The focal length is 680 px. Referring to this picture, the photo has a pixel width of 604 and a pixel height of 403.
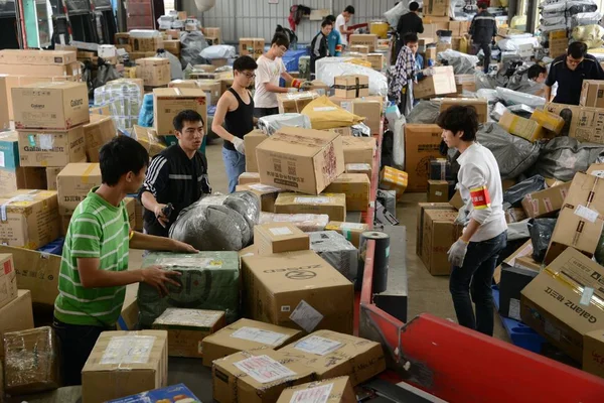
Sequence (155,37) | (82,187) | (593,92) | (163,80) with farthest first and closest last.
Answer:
(155,37)
(163,80)
(593,92)
(82,187)

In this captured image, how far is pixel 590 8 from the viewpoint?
1130 cm

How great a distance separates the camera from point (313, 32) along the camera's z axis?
1894 centimetres

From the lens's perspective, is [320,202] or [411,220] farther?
[411,220]

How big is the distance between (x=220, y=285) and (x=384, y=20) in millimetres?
16149

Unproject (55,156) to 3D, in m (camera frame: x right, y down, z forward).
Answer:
(-1.84, -0.34, 5.09)

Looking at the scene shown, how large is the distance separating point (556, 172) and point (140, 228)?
3.83 metres

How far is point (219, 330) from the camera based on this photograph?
2395 millimetres

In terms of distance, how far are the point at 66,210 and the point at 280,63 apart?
307cm

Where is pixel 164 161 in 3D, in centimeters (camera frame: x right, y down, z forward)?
(-73, -21, 359)

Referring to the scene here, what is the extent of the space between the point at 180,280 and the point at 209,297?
0.42 feet

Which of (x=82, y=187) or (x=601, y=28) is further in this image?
(x=601, y=28)

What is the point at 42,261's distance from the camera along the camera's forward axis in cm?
341

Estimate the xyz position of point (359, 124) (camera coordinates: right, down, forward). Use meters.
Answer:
(0.50, -0.67, 5.89)

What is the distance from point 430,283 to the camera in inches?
202

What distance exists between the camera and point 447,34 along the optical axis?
1348cm

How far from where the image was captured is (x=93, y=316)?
2.56m

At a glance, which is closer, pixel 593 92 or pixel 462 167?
pixel 462 167

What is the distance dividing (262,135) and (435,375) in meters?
2.96

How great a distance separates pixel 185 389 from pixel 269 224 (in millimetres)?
1139

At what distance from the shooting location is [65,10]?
11555 mm

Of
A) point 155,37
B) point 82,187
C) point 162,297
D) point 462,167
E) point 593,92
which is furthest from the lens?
point 155,37

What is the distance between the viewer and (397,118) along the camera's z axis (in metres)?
7.59
